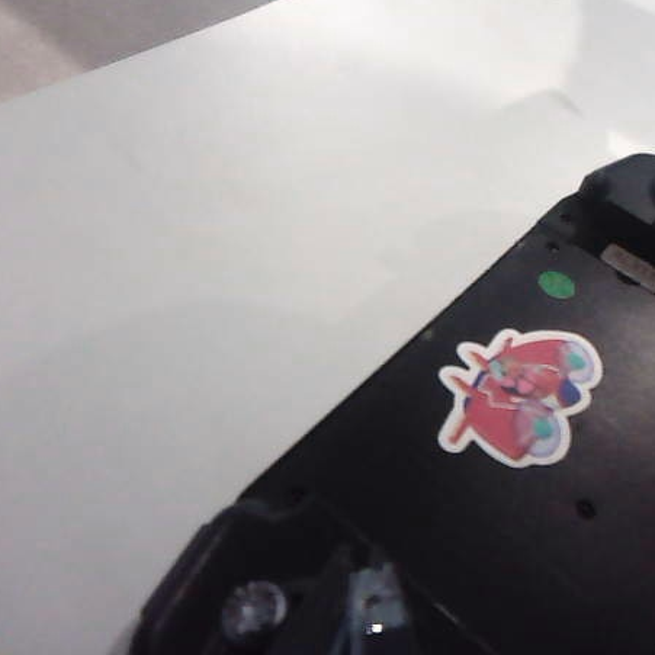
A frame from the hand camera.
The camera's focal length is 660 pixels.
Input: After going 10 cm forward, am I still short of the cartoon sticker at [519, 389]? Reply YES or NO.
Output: NO
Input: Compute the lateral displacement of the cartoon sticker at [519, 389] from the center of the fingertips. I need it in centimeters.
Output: 3.2 cm right
